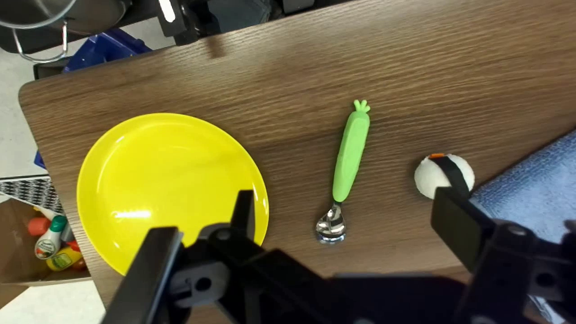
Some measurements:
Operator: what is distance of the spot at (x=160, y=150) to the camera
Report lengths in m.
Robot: about 0.326 metres
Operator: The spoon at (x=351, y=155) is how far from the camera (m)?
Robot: about 0.305 metres
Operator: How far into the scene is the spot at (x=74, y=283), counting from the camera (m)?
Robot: about 1.227 metres
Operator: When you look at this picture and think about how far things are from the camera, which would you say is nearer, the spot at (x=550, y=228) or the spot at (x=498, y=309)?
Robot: the spot at (x=498, y=309)
